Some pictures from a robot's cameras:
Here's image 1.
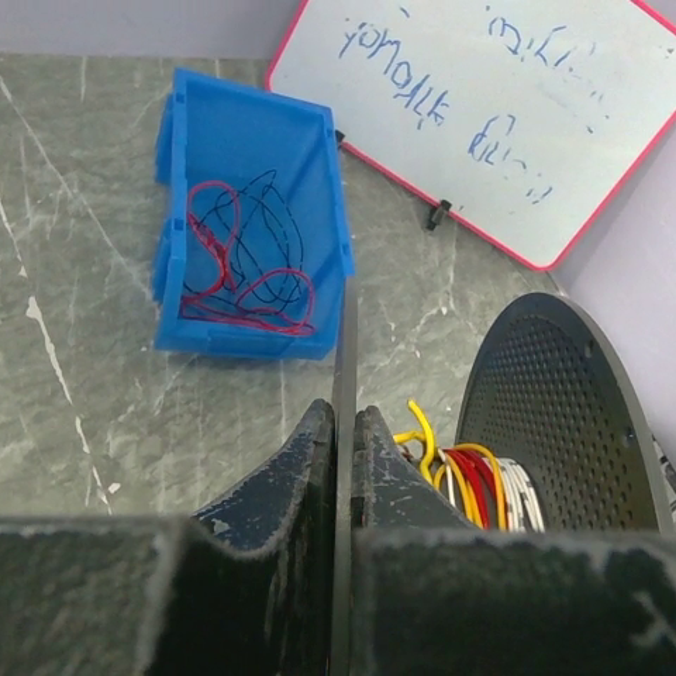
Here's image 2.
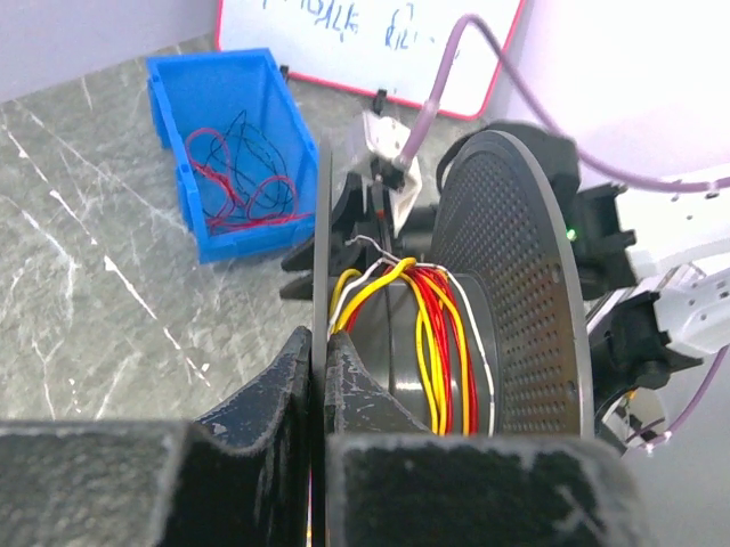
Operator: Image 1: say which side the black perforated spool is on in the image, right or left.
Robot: Right.
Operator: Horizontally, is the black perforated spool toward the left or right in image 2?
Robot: Right.
